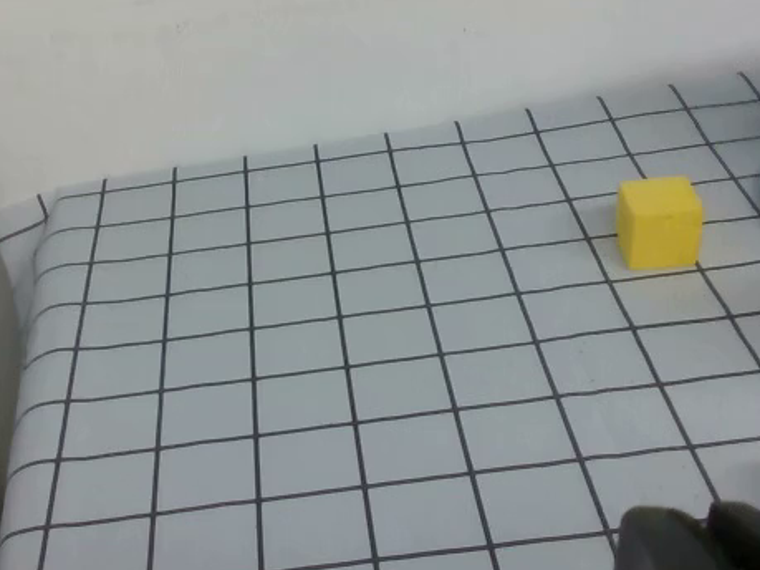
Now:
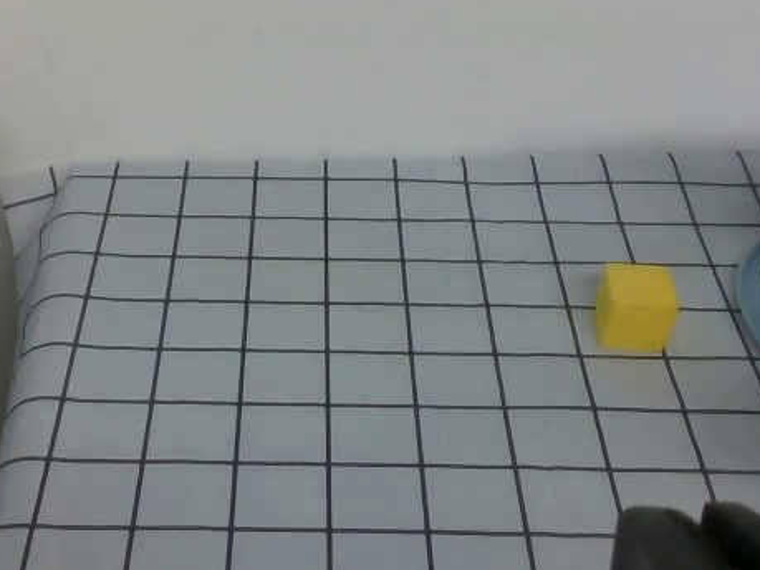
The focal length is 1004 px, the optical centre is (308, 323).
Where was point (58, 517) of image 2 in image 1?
[74, 515]
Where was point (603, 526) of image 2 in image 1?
[662, 440]
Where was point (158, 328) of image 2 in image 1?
[161, 322]
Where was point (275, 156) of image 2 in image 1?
[263, 150]
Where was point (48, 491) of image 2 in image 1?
[61, 490]
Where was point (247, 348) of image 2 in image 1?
[255, 326]
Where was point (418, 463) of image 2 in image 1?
[451, 407]
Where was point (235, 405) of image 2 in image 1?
[249, 381]
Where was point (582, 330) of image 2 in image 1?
[606, 258]
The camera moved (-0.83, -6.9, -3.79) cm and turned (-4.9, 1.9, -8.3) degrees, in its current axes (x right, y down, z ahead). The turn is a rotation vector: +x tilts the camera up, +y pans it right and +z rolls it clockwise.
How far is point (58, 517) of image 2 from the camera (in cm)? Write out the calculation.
Same point in image 1: (74, 515)
Lens distortion: small
Without the rotation = (74, 515) rotated by (4.9, -1.9, 8.3) degrees = (22, 391)
Disparity in y = 391 − 517 = -126 px
Pixels from centre = 391 − 323 = 68 px
Depth = (focal length × move down − pixels from centre × move ahead) / disparity = (1004 × (-6.9) − 68 × (-3.79)) / (-126) = (-6927.6 − (-257.72)) / (-126) = -6669.88 / (-126) = 52.9 cm
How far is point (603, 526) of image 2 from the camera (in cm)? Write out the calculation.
Same point in image 1: (662, 440)
Lens distortion: small
Without the rotation = (662, 440) rotated by (4.9, -1.9, 8.3) degrees = (608, 400)
Disparity in y = 400 − 526 = -126 px
Pixels from centre = 400 − 323 = 77 px
Depth = (focal length × move down − pixels from centre × move ahead) / disparity = (1004 × (-6.9) − 77 × (-3.79)) / (-126) = (-6927.6 − (-291.83)) / (-126) = -6635.77 / (-126) = 52.7 cm
